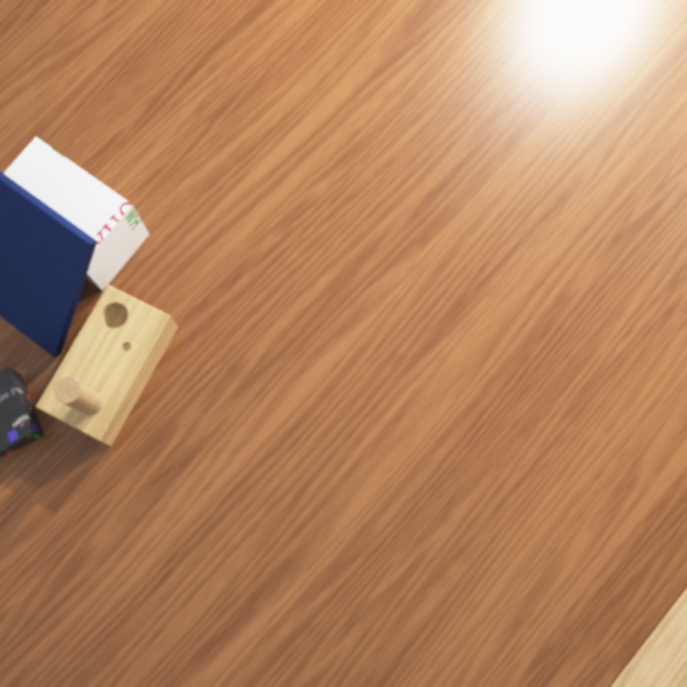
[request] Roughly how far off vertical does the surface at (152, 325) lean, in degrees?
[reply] 90
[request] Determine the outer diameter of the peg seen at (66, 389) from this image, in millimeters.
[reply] 14
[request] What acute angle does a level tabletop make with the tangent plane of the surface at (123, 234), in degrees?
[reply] 90
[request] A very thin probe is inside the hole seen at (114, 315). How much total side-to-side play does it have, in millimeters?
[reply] 16
